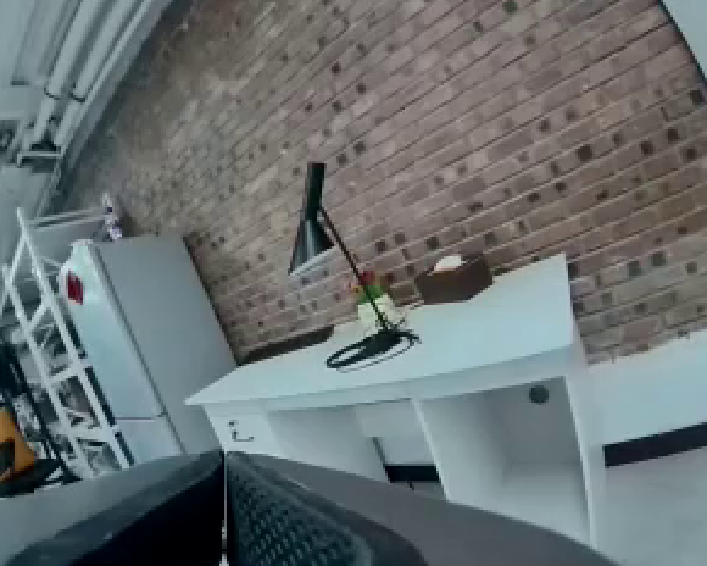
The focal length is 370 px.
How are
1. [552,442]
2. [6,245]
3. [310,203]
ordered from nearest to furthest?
[310,203] < [552,442] < [6,245]

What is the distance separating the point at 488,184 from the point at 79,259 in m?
1.64

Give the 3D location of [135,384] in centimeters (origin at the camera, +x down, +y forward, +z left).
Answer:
(45.8, 137.9, 92.4)

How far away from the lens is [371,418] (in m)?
1.46

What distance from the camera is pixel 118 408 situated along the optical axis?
1.52m

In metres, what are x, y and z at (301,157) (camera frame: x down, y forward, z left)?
(-0.494, 1.408, 0.188)

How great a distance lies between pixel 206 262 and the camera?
181.2 centimetres

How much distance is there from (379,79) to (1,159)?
2.65 meters

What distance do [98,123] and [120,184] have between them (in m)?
0.48

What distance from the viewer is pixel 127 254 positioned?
1.44m

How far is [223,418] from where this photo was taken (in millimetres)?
1189

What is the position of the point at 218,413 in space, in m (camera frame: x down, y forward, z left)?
(0.467, 1.192, 0.453)

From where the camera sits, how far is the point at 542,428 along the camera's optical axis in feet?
3.77

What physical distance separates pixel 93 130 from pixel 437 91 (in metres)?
2.22

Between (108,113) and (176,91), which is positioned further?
(108,113)

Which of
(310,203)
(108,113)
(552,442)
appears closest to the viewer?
(310,203)

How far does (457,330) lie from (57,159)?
8.999ft

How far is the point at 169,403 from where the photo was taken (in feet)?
4.62

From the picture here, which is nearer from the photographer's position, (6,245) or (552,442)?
(552,442)

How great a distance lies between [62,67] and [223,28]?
35.13 inches

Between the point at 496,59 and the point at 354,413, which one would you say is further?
the point at 354,413

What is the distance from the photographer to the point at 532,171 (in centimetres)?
109.8

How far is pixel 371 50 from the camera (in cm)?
117.1
